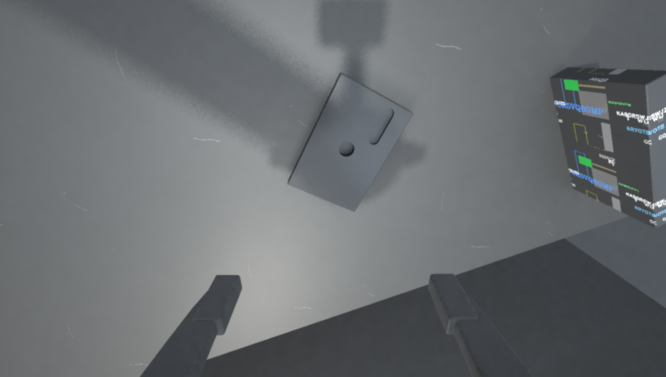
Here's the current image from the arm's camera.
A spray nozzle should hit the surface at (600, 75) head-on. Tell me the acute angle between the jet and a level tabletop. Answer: 0 deg
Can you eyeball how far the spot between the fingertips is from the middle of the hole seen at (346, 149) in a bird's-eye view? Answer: 3.1 centimetres
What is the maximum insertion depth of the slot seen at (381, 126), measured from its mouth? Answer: 0.5 centimetres
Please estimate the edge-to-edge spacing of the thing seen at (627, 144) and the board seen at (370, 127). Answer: 14.5 centimetres
